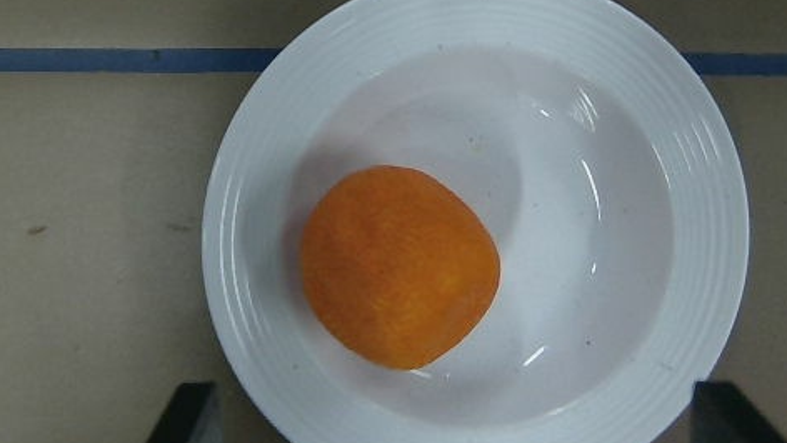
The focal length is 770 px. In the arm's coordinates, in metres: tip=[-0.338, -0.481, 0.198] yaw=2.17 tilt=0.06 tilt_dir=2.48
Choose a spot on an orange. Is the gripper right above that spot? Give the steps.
Orange: pixel (401, 258)
Going straight down, the gripper lands at: (398, 239)
Gap right in the image ≈ 0.000 m
Gap up in the image ≈ -0.007 m
Image right, in the arm's axes = (cos(yaw), sin(yaw)) = (cos(2.17), sin(2.17)) = (-0.564, 0.826)
Image up, in the arm's axes = (-sin(yaw), cos(yaw)) = (-0.826, -0.564)
Move = gap right × image right + gap up × image up = 0.000 × (-0.564, 0.826) + (-0.007) × (-0.826, -0.564) = (0.006, 0.004) m
New position = tip + move = (-0.338, -0.481) + (0.006, 0.004) = (-0.332, -0.477) m
Length of the move = √(0.006² + 0.004²) = 0.007 m
Lined up (within 0.02 m)? 0.007 < 0.02, so yes
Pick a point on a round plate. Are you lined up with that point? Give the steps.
Round plate: pixel (519, 87)
Going straight down, the gripper lands at: (398, 239)
Gap right in the image ≈ 0.057 m
Gap up in the image ≈ 0.057 m
Image right, in the arm's axes = (cos(yaw), sin(yaw)) = (cos(2.17), sin(2.17)) = (-0.564, 0.826)
Image up, in the arm's axes = (-sin(yaw), cos(yaw)) = (-0.826, -0.564)
Move = gap right × image right + gap up × image up = 0.057 × (-0.564, 0.826) + 0.057 × (-0.826, -0.564) = (-0.079, 0.015) m
New position = tip + move = (-0.338, -0.481) + (-0.079, 0.015) = (-0.417, -0.466) m
Length of the move = √((-0.079)² + 0.015²) = 0.080 m
Lined up (within 0.02 m)? 0.080 ≥ 0.02, so no
